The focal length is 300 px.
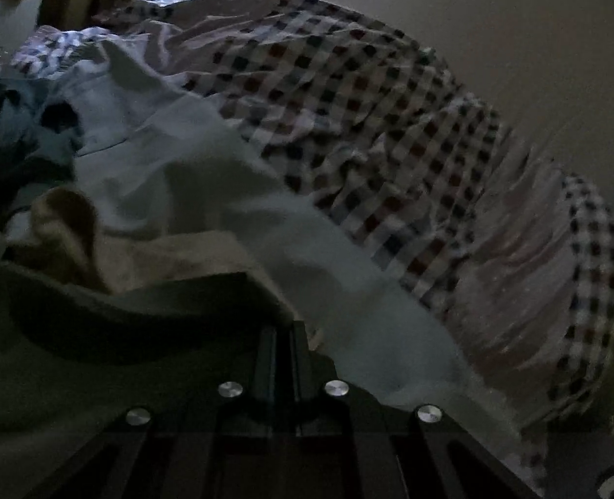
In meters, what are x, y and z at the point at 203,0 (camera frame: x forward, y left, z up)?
(0.454, 0.207, 0.540)

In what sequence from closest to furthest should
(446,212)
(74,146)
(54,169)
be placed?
1. (54,169)
2. (74,146)
3. (446,212)

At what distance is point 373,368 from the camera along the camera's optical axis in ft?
0.87

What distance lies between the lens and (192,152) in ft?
0.92

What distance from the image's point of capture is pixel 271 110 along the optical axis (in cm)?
41.7

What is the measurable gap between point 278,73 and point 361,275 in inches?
14.02

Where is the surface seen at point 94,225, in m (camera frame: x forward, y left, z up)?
(0.167, 0.144, 0.017)

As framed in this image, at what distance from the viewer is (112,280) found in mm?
164

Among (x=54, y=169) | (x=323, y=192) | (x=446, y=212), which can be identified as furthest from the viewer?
(x=446, y=212)

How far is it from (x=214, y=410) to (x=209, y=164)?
10.58 inches

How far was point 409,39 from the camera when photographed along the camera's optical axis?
0.53m

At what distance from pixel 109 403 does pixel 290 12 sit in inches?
26.71

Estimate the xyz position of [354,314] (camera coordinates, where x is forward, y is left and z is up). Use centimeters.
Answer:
(29.9, -4.9, -6.6)

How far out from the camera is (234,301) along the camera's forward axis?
0.13 meters

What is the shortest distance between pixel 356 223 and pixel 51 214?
0.35 m

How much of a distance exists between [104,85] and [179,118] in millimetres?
190

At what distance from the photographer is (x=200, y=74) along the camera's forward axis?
421 millimetres

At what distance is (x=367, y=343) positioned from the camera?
28.6 cm

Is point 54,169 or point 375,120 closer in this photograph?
point 54,169

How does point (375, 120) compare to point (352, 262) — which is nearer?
point (352, 262)

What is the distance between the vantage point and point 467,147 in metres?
0.51

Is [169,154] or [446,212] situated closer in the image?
[169,154]

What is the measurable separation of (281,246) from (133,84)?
0.35 m
